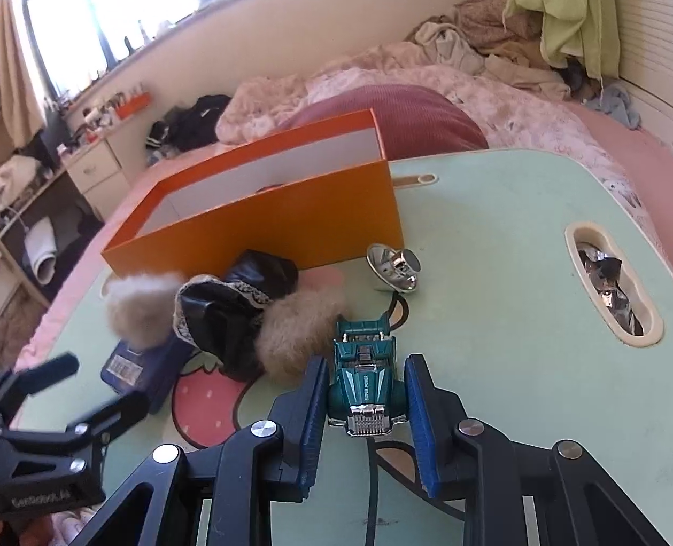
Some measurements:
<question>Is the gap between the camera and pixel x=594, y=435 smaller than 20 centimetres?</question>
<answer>yes</answer>
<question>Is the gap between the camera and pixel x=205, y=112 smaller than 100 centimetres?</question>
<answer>no</answer>
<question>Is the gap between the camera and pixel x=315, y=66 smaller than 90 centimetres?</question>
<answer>no</answer>
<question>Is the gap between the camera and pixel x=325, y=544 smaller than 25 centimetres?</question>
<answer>yes</answer>
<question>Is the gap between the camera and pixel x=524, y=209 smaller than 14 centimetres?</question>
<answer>no</answer>
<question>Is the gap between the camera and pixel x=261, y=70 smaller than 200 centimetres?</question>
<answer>yes</answer>
